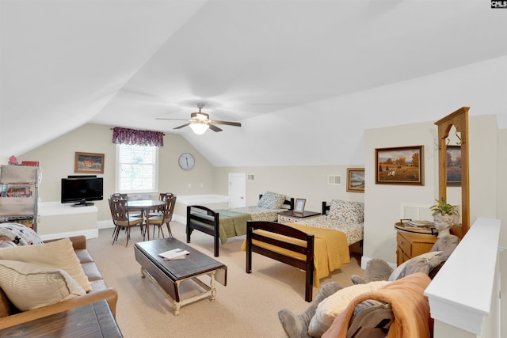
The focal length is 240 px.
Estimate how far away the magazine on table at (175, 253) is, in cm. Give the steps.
Endpoints: (158, 255), (189, 252)
Actual size ≈ 37.3 cm
Apparent size = √((189 - 158)² + (255 - 252)²) = 31 px
Distance from the camera = focal length · actual size / apparent size = 240 · 37.3 / 31 = 288.8 cm
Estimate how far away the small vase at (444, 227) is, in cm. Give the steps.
Endpoints: (439, 213), (439, 238)
Actual size ≈ 22.7 cm
Apparent size = 238 - 213 = 25 px
Distance from the camera = focal length · actual size / apparent size = 240 · 22.7 / 25 = 217.9 cm
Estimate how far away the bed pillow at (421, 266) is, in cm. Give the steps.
Endpoints: (388, 278), (442, 260)
Actual size ≈ 37.6 cm
Apparent size = √((442 - 388)² + (278 - 260)²) = 57 px
Distance from the camera = focal length · actual size / apparent size = 240 · 37.6 / 57 = 158.3 cm
